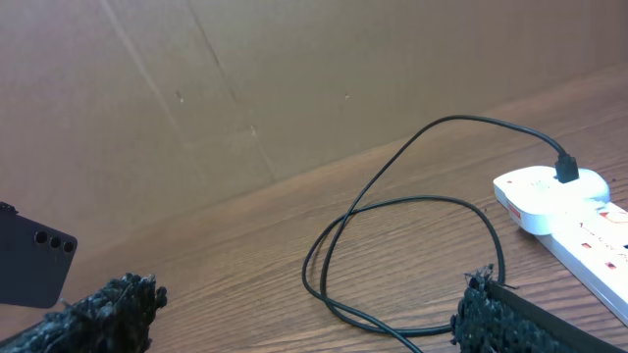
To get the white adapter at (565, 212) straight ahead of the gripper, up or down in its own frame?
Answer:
down
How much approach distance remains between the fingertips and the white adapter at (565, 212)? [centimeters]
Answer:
15.0
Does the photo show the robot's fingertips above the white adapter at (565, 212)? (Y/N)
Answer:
N
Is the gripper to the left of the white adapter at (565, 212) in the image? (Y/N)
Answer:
Y
